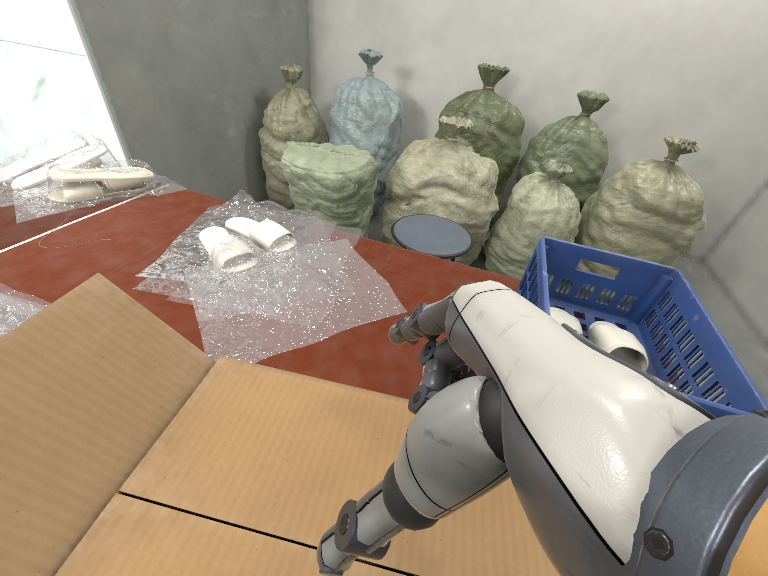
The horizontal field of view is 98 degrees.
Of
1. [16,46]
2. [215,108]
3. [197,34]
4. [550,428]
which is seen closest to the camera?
[550,428]

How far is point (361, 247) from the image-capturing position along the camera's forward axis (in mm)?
995

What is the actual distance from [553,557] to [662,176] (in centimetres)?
210.0

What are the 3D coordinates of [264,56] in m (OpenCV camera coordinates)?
(-0.749, -1.451, 2.111)

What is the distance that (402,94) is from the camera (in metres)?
2.499

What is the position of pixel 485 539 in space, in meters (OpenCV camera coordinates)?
(0.077, 0.191, 0.256)

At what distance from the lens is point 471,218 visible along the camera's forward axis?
1.801m

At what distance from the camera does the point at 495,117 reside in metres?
2.007

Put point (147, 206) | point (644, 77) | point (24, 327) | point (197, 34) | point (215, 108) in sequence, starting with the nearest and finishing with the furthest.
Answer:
point (24, 327)
point (147, 206)
point (197, 34)
point (215, 108)
point (644, 77)

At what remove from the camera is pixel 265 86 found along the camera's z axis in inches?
86.42

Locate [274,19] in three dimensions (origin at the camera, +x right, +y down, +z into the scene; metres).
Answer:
(-0.684, -1.676, 2.103)

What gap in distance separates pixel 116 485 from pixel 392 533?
0.263 m

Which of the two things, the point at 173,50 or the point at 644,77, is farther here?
the point at 644,77

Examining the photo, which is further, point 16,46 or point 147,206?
point 16,46

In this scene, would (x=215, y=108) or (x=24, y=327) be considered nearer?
(x=24, y=327)

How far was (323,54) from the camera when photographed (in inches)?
99.23

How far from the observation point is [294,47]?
236.0 centimetres

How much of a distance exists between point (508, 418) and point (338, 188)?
5.346 feet

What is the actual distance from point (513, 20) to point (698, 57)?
1.049 m

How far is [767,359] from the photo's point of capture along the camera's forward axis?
171.5 centimetres

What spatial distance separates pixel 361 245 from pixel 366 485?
30.88 inches

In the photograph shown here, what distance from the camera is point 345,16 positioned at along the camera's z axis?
233.8 centimetres

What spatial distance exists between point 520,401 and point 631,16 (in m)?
2.746
